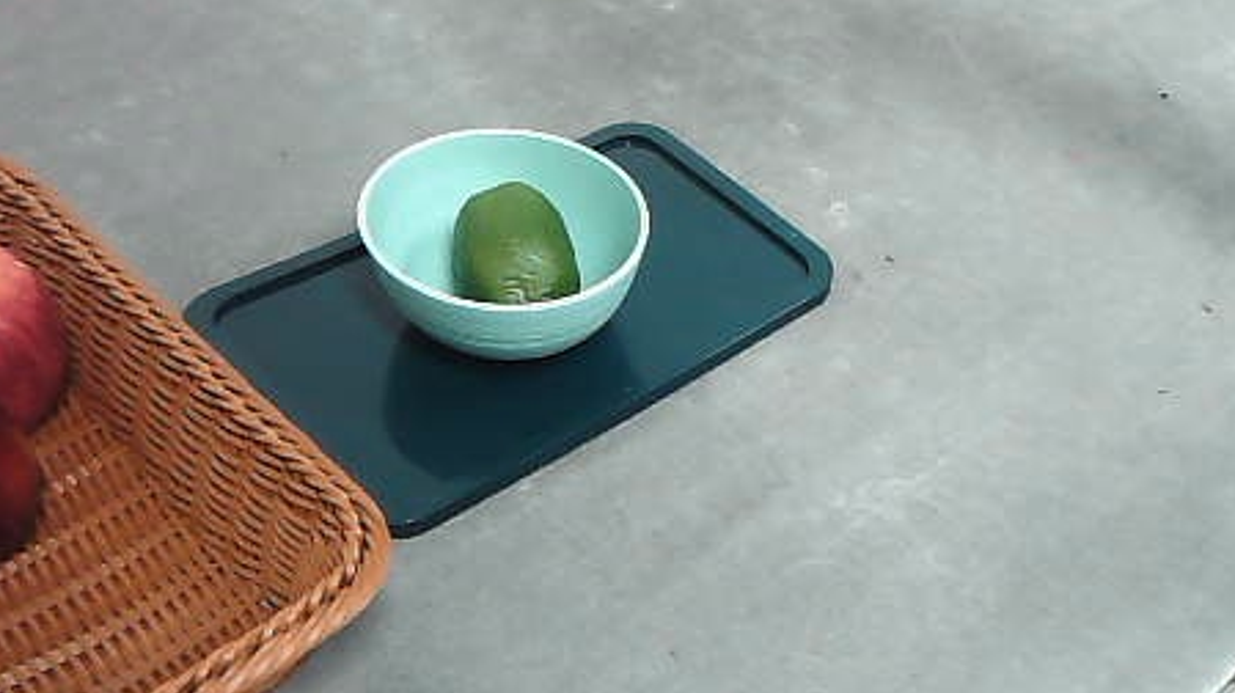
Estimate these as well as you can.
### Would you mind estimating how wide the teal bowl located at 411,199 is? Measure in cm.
about 11.7 cm

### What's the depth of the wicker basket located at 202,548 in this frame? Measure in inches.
about 18.2 in

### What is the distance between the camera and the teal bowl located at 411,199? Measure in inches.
about 21.7 in

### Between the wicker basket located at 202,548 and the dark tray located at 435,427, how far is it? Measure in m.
about 0.104 m

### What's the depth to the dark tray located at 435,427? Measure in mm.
about 526 mm

